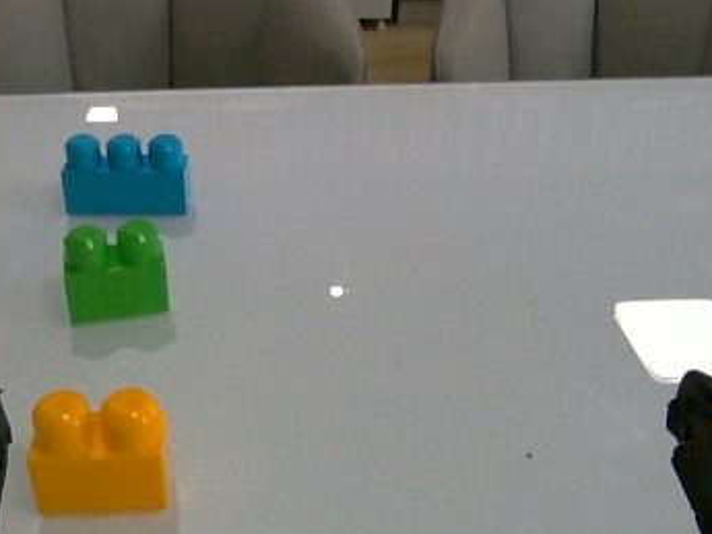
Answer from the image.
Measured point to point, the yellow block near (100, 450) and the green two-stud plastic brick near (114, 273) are 151 millimetres apart.
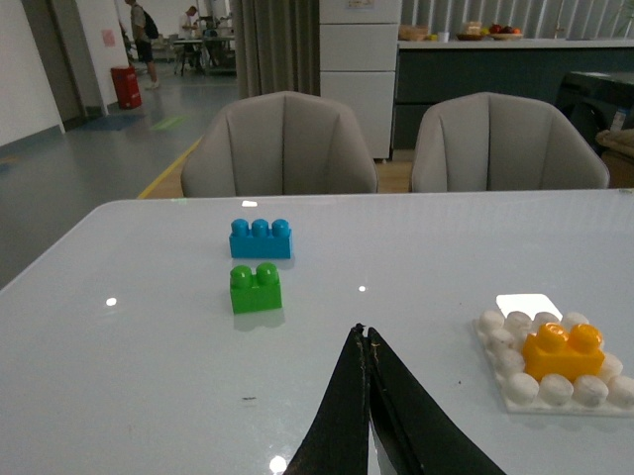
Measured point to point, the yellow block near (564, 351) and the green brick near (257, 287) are 339 millimetres apart.
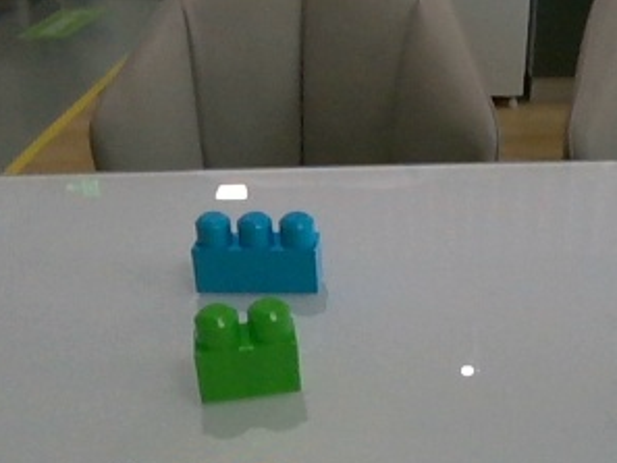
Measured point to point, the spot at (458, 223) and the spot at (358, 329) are 204 millimetres apart.
